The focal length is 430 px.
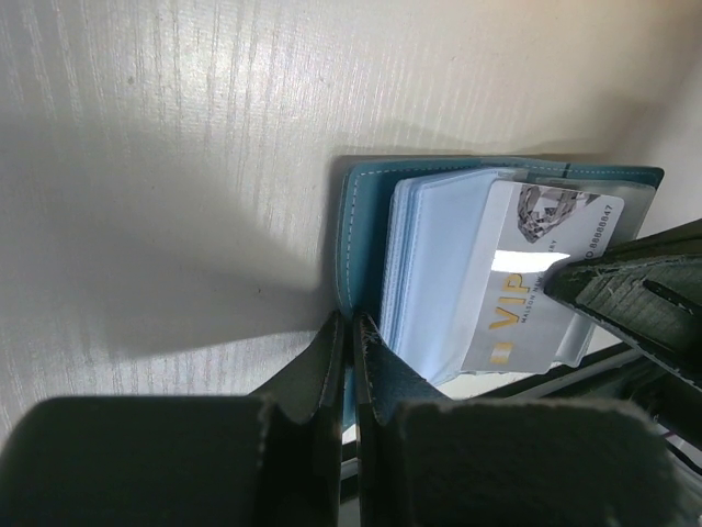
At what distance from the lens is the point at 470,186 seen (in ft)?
0.444

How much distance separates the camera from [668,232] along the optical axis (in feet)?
0.562

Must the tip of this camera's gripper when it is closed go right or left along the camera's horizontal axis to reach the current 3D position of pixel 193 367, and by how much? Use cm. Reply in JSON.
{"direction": "left", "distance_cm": 4.5}

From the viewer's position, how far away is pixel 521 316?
0.581ft

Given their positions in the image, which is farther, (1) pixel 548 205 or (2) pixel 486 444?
(1) pixel 548 205

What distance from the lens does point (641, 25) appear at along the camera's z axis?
169mm

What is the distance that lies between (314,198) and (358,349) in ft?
0.146

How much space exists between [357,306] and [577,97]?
0.120m

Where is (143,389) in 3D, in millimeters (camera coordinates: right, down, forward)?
(-59, 33, 119)

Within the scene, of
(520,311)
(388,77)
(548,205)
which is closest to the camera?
(388,77)

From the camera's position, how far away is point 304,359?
0.099 metres

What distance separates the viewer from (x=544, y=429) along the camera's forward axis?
32mm

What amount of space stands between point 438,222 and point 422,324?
3.8 cm

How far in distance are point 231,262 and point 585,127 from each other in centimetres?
15.4

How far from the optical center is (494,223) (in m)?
0.150

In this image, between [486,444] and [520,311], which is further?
[520,311]

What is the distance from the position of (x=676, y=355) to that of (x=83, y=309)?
20.3 centimetres

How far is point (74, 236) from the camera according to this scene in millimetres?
94

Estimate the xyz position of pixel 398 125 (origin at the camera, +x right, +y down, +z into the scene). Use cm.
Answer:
(1.3, -4.3, 12.7)

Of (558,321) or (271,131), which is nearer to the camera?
(271,131)

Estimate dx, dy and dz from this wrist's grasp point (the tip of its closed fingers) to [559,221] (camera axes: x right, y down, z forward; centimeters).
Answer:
(7.8, -3.5, 0.9)

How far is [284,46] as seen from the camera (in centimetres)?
10.0

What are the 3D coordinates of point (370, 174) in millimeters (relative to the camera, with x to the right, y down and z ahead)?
(5, -27, 123)

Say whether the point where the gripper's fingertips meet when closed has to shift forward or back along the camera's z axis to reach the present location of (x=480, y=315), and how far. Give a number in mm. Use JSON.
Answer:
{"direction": "forward", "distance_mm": 22}

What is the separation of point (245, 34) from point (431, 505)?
99 mm

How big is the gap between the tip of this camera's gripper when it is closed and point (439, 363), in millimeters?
44

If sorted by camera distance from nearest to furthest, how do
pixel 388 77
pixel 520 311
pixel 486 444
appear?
pixel 486 444
pixel 388 77
pixel 520 311
